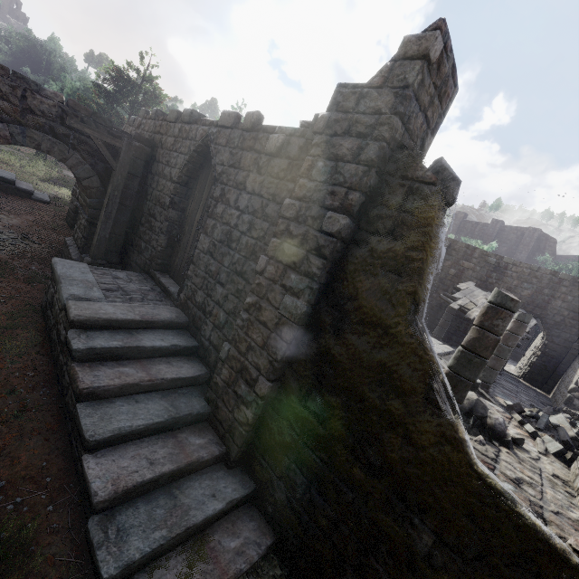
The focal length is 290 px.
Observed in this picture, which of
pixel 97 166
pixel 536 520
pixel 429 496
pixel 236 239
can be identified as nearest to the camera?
pixel 536 520

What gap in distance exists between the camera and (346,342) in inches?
166

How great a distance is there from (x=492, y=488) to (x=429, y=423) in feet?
2.56

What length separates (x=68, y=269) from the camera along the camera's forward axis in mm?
6941

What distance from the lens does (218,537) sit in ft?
13.9

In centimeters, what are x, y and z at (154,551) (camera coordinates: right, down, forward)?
(-167, 322, 356)

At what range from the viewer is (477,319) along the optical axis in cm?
574

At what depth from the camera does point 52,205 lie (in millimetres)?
15695

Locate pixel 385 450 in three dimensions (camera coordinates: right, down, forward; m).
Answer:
(1.22, 2.04, 3.66)

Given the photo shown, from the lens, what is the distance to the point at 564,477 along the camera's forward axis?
6.90 m

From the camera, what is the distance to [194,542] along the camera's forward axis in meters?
4.05

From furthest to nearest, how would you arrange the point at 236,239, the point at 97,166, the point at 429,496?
the point at 97,166
the point at 236,239
the point at 429,496

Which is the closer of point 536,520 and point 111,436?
point 536,520

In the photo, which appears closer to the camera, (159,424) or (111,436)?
(111,436)

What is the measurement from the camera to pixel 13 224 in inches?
453

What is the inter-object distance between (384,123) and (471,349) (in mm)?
4418

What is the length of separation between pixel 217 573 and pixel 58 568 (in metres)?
1.86

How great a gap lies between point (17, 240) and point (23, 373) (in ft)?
25.0

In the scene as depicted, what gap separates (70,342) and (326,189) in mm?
5061

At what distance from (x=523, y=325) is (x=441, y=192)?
32.5ft

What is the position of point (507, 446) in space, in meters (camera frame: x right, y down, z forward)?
(5.43, 3.91, 7.22)

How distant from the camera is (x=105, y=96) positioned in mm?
17188

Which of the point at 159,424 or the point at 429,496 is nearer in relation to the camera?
the point at 429,496
